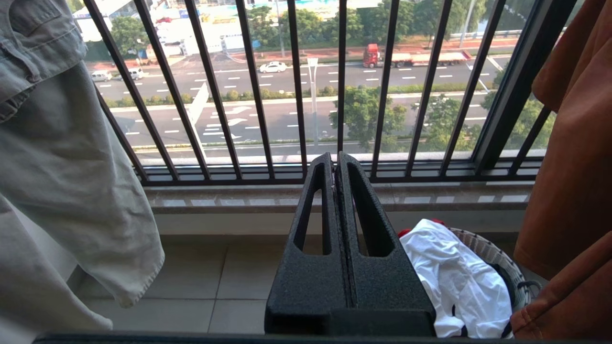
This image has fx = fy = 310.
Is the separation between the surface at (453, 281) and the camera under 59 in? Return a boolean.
true
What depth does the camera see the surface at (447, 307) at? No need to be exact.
~27 in
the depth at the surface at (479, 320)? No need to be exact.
~26 in
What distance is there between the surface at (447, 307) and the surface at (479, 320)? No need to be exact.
~3 in
